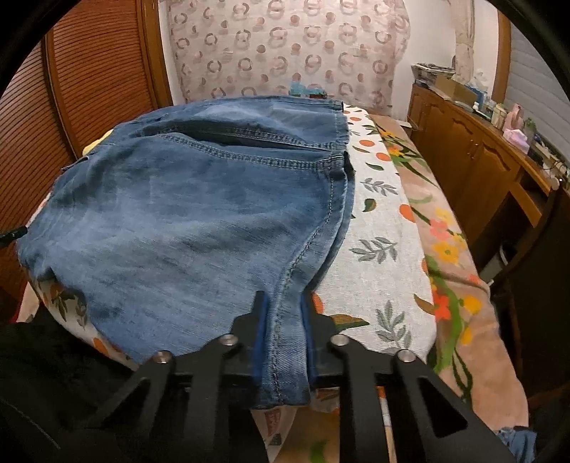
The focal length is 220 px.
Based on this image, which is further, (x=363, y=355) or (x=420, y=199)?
(x=420, y=199)

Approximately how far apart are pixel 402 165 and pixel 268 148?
27.98 inches

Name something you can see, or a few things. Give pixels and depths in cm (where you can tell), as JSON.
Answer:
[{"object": "jeans", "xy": [185, 213], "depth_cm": 16.4}, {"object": "wooden dresser", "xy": [473, 156]}]

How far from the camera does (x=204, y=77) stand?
5.514 ft

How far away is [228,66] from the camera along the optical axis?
5.203 feet

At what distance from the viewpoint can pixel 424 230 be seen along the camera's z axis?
486 mm

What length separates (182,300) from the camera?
0.399 feet

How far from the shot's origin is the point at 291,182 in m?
0.178

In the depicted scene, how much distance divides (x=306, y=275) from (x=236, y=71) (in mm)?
2289

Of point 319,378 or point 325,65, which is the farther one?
point 325,65

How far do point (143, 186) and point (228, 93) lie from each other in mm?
2214

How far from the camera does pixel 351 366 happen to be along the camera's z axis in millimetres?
61

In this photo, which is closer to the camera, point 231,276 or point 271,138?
point 231,276

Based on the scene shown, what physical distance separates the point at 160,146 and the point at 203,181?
81mm

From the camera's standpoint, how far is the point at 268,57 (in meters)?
1.502

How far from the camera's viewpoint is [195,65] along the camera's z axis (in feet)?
5.138

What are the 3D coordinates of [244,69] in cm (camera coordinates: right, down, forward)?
(-36.4, -165.0, 160.1)

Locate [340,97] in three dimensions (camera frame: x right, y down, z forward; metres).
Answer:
(0.539, -1.364, 1.703)
